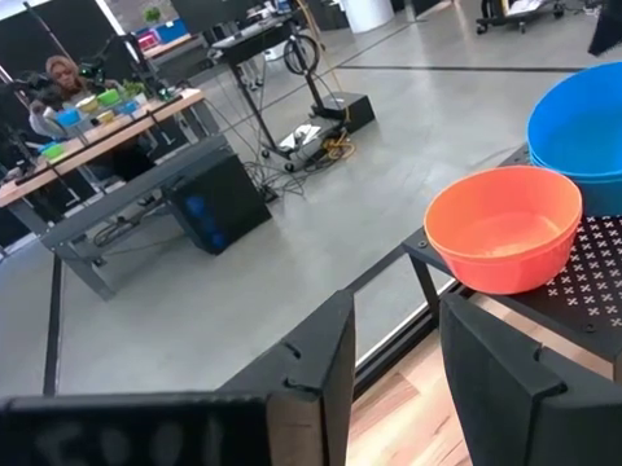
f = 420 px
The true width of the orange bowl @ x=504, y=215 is 4.4in.
